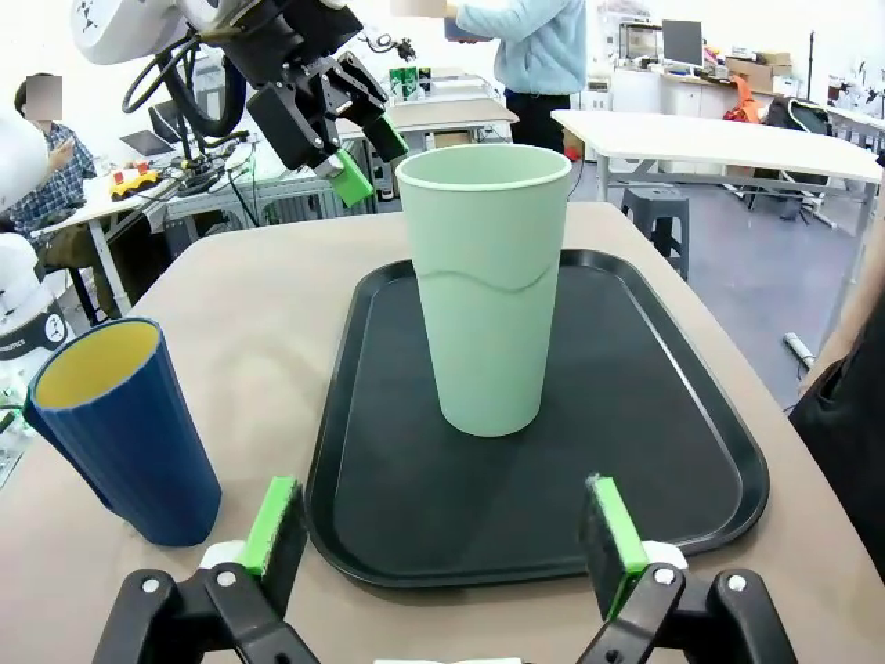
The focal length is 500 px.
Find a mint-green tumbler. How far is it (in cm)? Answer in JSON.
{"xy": [488, 298], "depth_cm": 24.7}
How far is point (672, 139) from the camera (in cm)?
104.6
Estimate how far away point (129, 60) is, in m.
0.308
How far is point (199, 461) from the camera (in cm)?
25.0
